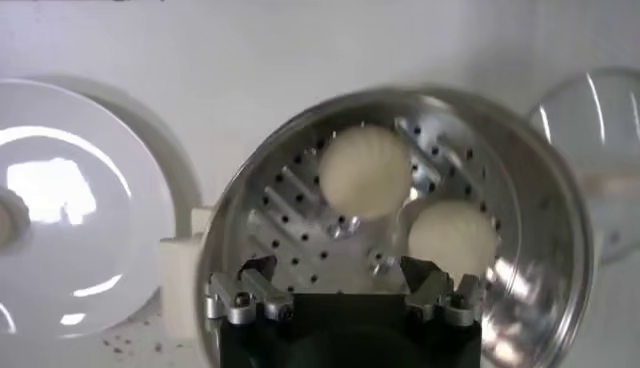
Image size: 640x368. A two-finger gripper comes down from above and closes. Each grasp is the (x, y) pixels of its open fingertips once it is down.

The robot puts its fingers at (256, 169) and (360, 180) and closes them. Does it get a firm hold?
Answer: No

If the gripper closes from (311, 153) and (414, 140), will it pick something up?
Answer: No

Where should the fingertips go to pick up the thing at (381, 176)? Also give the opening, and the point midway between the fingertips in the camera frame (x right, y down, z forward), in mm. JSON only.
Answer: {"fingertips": [[313, 173], [413, 165]], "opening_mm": 83, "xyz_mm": [33, -13, 269]}

